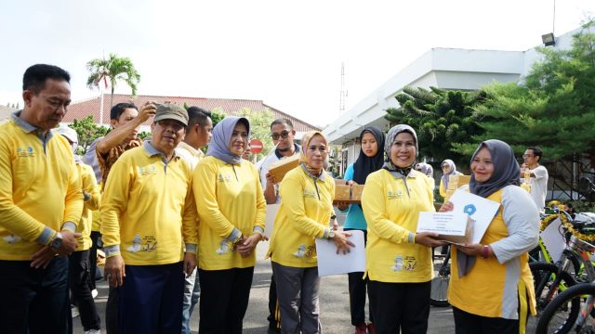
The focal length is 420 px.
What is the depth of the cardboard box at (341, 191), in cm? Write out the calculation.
Edges: (342, 184), (342, 201)
Real size ≈ 15.7 cm
Apparent size = 201 - 184 = 17 px
Depth = focal length * real size / apparent size = 420 * 15.7 / 17 = 387.9 cm
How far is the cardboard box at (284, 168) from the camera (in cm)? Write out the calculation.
Edges: (270, 180), (298, 154)
Real size ≈ 34.9 cm
Apparent size = sqrt((298 - 270)^2 + (180 - 154)^2) = 38 px
Depth = focal length * real size / apparent size = 420 * 34.9 / 38 = 385.7 cm
